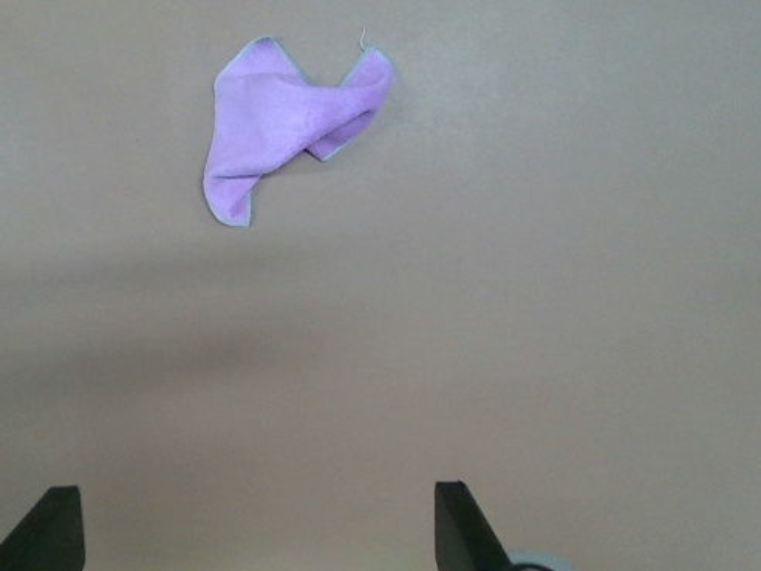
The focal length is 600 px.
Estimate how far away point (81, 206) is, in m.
0.63
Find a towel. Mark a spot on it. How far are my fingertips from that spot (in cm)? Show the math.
Where the fingertips would meet: at (261, 492), depth ≈ 16.4 cm
Towel: at (290, 133), depth ≈ 58.3 cm
Forward = object depth - fingertip depth = 58.3 - 16.4 = 41.9 cm
Right of the fingertips ≈ 0.0 cm
Down from the fingertips ≈ -19.7 cm
Distance = sqrt(forward^2 + right^2 + down^2) = sqrt(41.9^2 + 0.0^2 + (-19.7)^2) = 46.3 cm
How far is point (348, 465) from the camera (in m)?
0.68
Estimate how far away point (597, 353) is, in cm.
64.8
